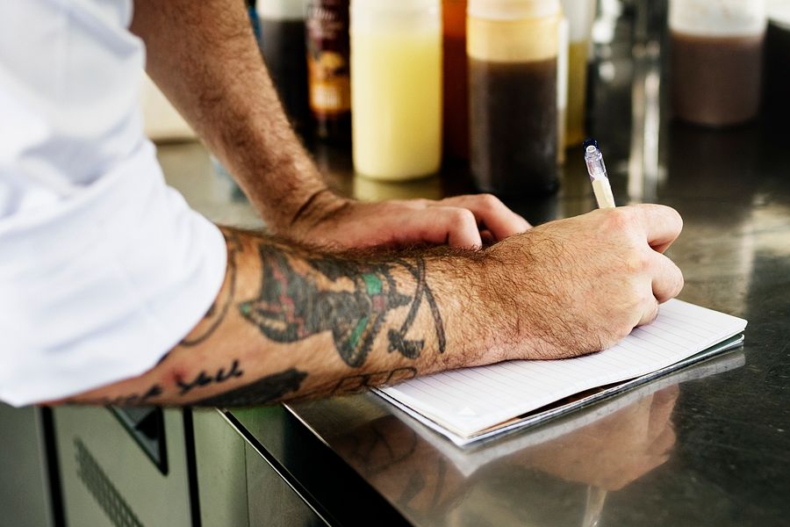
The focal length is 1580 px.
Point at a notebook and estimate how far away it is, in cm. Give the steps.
Location: (563, 379)
Edge pixels: (412, 415), (744, 326)
Span in pixels = √((744 - 412)² + (415 - 326)²) = 344 px
Real span ≈ 18.3 cm
Distance = focal length × real span / span in pixels = 1580 × 18.3 / 344 = 84.1 cm
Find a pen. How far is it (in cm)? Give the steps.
Location: (598, 174)
Edge pixels: (588, 140), (607, 206)
Span in pixels = √((607 - 588)² + (206 - 140)²) = 69 px
Real span ≈ 4.0 cm
Distance = focal length × real span / span in pixels = 1580 × 4.0 / 69 = 91.6 cm
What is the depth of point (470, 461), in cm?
77.4
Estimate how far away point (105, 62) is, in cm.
72.7
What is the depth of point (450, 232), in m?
0.97
